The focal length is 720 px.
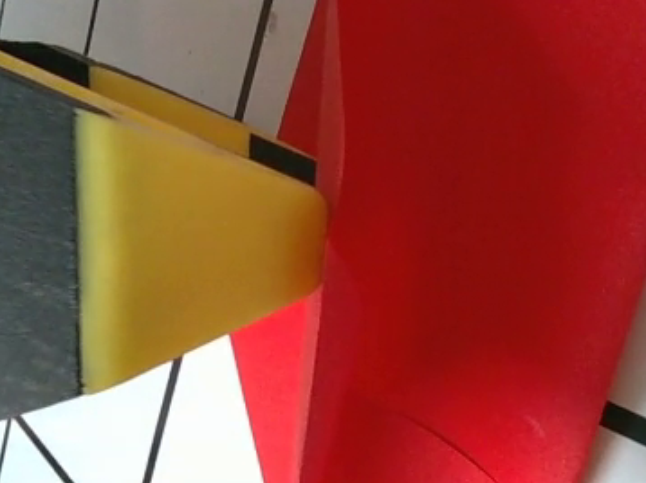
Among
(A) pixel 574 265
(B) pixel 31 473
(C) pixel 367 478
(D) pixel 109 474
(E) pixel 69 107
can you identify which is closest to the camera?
(E) pixel 69 107

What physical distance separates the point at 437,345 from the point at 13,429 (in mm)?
203

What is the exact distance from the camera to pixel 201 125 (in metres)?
0.149

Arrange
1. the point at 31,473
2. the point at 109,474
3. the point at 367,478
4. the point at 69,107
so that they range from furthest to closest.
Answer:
the point at 31,473
the point at 109,474
the point at 367,478
the point at 69,107

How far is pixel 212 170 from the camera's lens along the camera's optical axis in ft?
0.300

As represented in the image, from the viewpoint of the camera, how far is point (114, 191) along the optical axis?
0.083m

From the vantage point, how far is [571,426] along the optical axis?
0.381 feet

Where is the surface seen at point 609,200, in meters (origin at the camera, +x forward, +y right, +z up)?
(0.117, 0.044, 0.006)

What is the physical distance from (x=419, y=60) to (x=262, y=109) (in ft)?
0.162

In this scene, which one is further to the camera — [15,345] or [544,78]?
[544,78]

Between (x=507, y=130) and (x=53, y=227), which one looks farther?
(x=507, y=130)

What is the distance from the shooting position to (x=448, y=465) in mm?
130

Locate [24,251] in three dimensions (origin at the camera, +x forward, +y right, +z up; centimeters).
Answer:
(8.3, -3.6, -0.1)

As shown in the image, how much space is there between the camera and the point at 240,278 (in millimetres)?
98

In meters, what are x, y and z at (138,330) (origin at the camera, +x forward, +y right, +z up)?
(0.087, -0.023, -0.011)

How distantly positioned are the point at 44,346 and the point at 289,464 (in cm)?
8.8

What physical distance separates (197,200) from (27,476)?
20.9 centimetres

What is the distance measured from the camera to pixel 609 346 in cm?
11.4

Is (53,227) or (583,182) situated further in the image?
(583,182)

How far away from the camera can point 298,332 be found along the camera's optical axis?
16.1 cm

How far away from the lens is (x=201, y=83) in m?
0.201

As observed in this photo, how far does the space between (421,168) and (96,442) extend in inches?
5.67

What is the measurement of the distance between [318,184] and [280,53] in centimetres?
3.9
